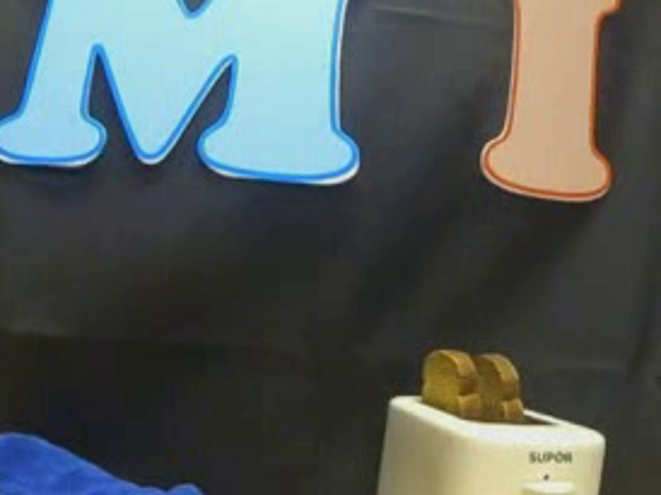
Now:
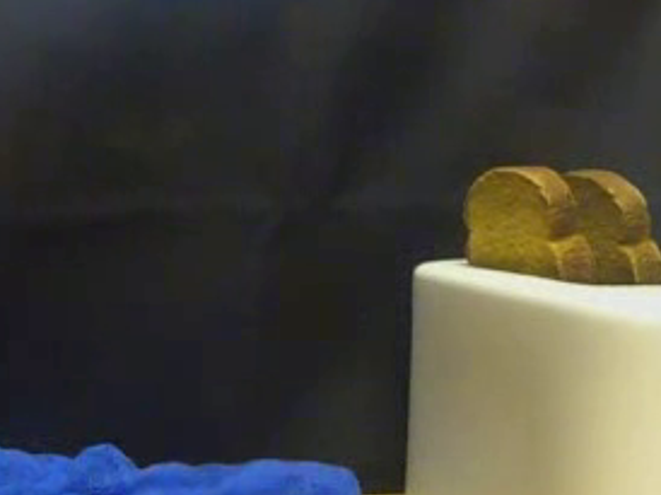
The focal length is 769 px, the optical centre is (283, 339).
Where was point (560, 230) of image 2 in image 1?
[466, 390]
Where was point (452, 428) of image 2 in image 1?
[397, 492]
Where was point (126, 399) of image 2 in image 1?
[204, 456]
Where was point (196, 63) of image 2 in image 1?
[277, 256]
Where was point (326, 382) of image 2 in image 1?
[328, 462]
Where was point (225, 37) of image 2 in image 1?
[296, 241]
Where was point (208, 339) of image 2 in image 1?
[261, 425]
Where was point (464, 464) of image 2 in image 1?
out of view
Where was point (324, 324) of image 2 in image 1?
[332, 423]
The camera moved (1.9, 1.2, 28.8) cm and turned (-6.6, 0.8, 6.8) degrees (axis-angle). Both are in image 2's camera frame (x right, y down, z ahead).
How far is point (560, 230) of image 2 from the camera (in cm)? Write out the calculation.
Same point in image 1: (466, 390)
Lens distortion: too large to triangulate
Depth by eye ~ 31.0 cm
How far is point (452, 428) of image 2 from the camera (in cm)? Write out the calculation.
Same point in image 1: (397, 492)
Lens distortion: too large to triangulate
Depth by eye ~ 36.7 cm
